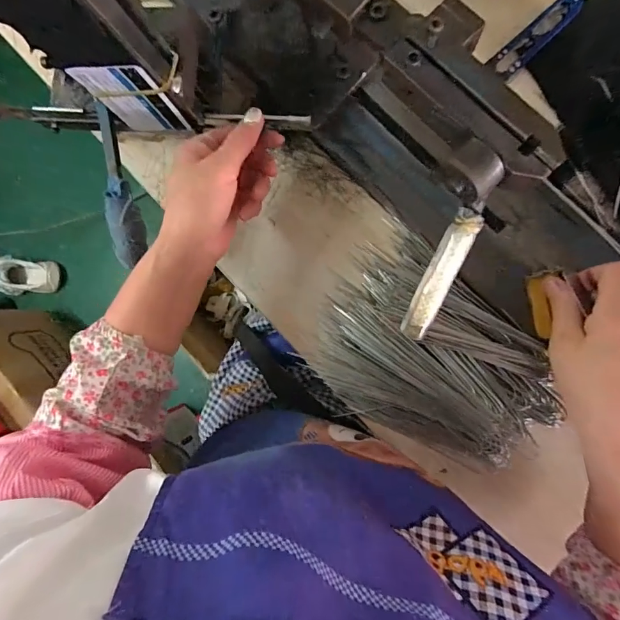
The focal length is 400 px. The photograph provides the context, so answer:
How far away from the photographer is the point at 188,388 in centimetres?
83.0

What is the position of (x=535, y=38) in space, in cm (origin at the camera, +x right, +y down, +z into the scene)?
(20.3, -24.6, 36.6)

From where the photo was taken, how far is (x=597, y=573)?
27.4 centimetres

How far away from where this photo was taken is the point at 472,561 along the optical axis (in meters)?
0.235

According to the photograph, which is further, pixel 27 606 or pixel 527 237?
pixel 527 237

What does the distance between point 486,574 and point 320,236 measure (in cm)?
29.2

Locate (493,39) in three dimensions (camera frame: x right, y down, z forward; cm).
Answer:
(16.7, -24.9, 37.1)

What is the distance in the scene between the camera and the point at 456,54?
9.20 inches

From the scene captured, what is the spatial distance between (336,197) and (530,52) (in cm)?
21.3

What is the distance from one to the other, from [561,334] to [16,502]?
1.210 ft

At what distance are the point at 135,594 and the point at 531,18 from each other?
1.669ft

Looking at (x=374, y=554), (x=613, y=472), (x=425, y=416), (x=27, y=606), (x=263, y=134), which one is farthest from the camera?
(x=425, y=416)

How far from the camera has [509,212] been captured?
335mm

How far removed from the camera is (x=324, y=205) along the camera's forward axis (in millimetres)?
397

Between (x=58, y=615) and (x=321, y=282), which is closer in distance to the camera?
(x=58, y=615)

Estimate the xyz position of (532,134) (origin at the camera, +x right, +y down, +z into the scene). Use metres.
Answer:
(0.123, -0.098, 0.225)

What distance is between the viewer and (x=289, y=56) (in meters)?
0.356

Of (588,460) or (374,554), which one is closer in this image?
(374,554)

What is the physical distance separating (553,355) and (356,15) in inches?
10.46

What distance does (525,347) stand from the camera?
0.335 metres

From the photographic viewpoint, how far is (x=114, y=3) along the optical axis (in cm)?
22.5

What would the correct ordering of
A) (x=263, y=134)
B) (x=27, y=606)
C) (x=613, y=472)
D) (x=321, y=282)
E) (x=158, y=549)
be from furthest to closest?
(x=321, y=282)
(x=263, y=134)
(x=613, y=472)
(x=158, y=549)
(x=27, y=606)

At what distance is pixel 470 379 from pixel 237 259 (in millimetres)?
247
